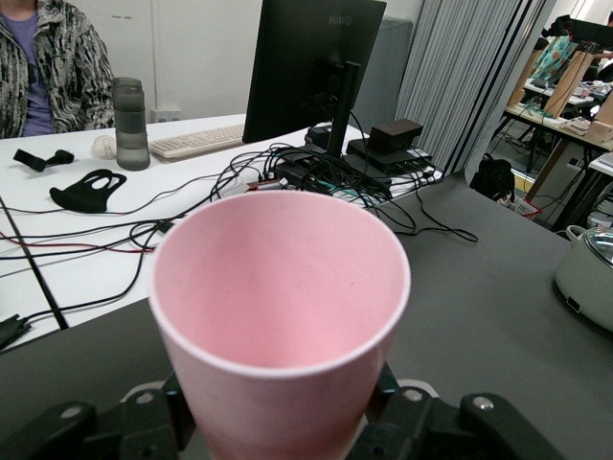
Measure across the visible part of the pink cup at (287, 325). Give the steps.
Real span ≈ 5.5 cm
Opposite edges: (158, 325), (396, 325)
Span in pixels = 396 - 158 = 238 px
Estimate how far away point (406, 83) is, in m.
2.44
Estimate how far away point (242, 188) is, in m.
0.97
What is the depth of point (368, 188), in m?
1.06
